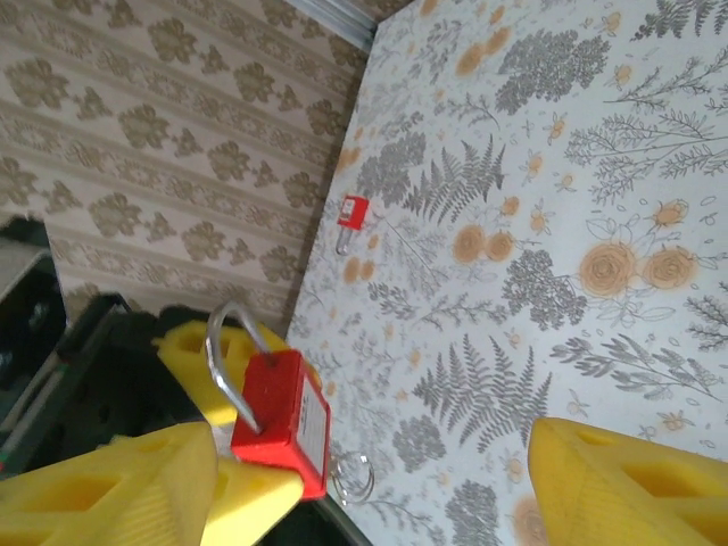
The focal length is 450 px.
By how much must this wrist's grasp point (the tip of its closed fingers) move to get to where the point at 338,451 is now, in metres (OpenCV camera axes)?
(-0.036, 0.181, 0.445)

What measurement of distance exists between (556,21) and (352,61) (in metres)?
0.489

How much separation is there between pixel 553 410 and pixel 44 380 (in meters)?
0.315

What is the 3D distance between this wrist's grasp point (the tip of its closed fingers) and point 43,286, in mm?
114

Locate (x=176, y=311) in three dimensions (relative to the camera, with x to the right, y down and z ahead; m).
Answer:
(-0.080, 0.016, 0.187)

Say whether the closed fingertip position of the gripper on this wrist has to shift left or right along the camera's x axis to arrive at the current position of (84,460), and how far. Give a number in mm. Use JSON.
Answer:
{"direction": "left", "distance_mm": 49}

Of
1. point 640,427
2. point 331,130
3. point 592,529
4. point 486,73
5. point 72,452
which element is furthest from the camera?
point 331,130

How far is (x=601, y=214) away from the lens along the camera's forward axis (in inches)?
13.40

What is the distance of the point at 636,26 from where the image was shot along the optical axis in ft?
1.171

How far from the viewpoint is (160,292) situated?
2.329ft

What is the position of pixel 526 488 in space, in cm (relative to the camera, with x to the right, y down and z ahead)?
(12.0, 16.3, 33.2)

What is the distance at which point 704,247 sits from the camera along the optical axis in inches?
10.91

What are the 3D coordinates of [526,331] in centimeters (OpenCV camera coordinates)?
(13.2, 4.9, 36.9)

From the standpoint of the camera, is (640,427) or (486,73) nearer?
(640,427)

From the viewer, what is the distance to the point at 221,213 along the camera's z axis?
74.6 cm

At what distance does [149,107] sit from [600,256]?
65.8 centimetres

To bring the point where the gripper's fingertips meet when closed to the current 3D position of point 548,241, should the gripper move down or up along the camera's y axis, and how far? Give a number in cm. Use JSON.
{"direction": "up", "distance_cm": 6.2}

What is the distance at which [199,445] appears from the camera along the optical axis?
0.086 metres

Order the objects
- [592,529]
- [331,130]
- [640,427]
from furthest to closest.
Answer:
[331,130], [640,427], [592,529]

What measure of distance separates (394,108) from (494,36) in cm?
18.1

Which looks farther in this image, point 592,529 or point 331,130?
point 331,130

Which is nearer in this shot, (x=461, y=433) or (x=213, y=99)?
(x=461, y=433)

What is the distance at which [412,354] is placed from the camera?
0.476 m

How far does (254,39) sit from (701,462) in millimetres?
832

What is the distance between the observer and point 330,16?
0.795m

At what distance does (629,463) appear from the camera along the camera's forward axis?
7.1 centimetres

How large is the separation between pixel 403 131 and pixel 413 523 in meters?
0.472
